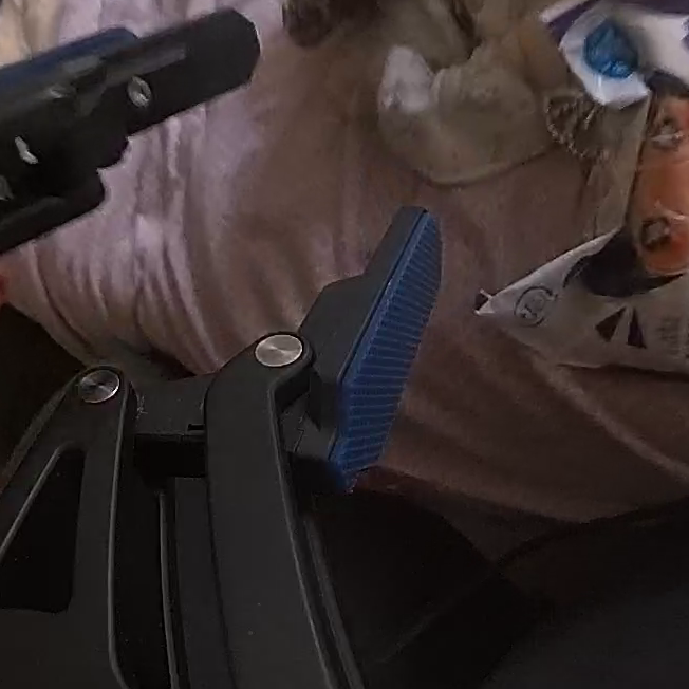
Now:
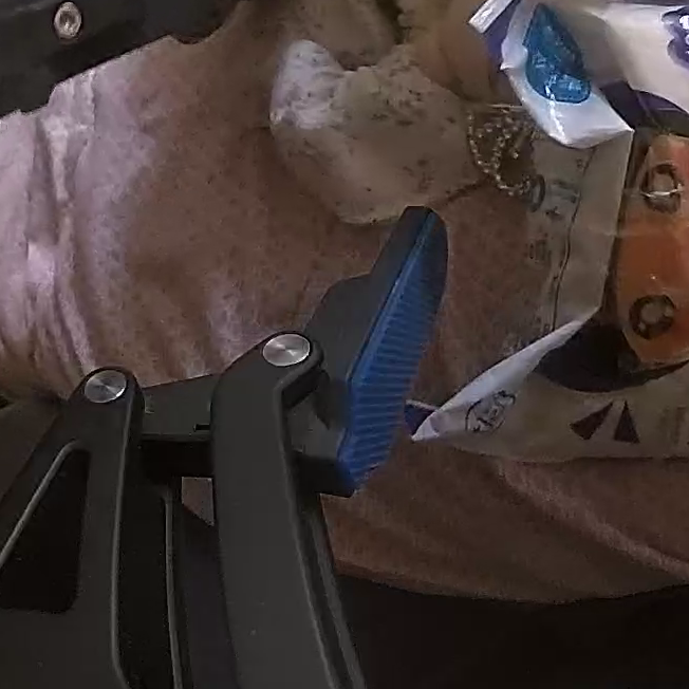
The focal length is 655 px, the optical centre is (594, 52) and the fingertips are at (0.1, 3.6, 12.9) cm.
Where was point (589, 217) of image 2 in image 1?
[621, 159]
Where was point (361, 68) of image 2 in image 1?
[452, 67]
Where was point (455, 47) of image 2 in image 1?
[531, 49]
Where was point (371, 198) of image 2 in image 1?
[457, 163]
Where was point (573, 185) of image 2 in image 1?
[615, 140]
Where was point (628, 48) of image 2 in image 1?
[655, 42]
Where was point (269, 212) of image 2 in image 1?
[365, 179]
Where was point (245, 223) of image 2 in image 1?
[344, 187]
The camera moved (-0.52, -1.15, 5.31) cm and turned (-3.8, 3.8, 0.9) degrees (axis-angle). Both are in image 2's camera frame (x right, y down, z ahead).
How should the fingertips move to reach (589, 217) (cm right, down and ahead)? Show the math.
Same point in image 1: (621, 159)
Lens distortion: small
Corrected for the turn = (621, 159) rotated by (3.8, -3.8, -0.9) degrees = (579, 115)
Shift in y = 115 − 217 = -102 px
Pixels from centre = 115 − 52 = 63 px
Depth = (focal length × move down − pixels from centre × move ahead) ÷ shift = (655 × (-1.15) − 63 × 5.31) ÷ (-102) = (-753.25 − 334.53) ÷ (-102) = -1087.78 ÷ (-102) = 10.7 cm
Right of the camera = (x − centre x) × depth ÷ focal length = (589 − 594) × 10.7 ÷ 655 = -0.1 cm
Down from the camera = (y − centre y) × depth ÷ focal length = (217 − 52) × 10.7 ÷ 655 = 2.7 cm
From the fingertips = (right, down, depth) − fingertips = (-0.1, 2.7, 10.7) − (0.1, 3.6, 12.9) = (-0.2, -0.9, -2.2) cm
Between the fingers? maybe
